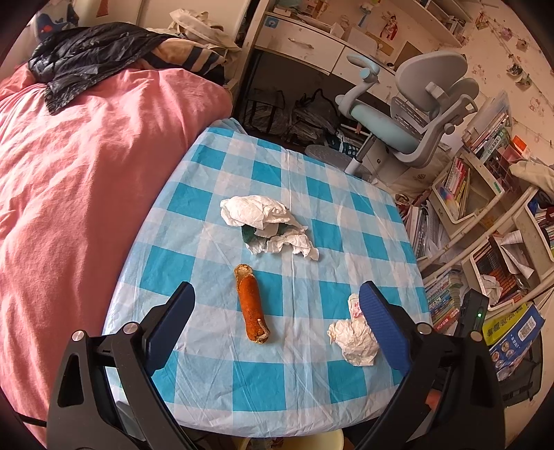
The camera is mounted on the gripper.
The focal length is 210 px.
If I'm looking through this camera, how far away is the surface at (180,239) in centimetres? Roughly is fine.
around 25 centimeters
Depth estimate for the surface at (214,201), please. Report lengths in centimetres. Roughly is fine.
around 30 centimeters
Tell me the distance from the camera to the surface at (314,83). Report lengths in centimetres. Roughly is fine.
around 134 centimeters
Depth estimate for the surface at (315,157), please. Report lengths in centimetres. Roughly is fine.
around 103 centimeters
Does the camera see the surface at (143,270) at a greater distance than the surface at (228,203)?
no
